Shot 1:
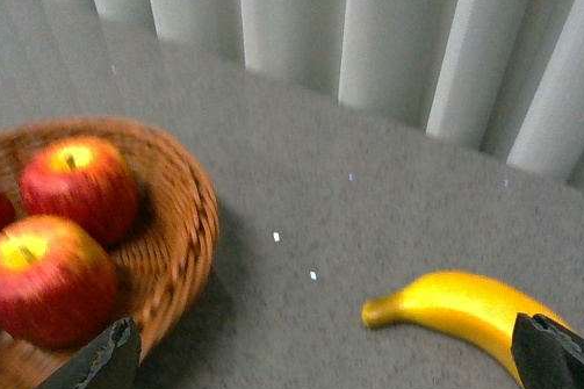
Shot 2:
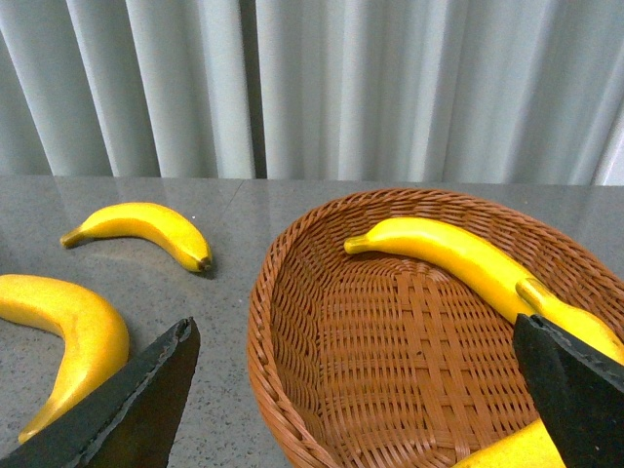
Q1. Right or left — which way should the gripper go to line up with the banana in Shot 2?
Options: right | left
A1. left

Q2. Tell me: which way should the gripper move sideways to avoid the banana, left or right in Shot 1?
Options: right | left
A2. left

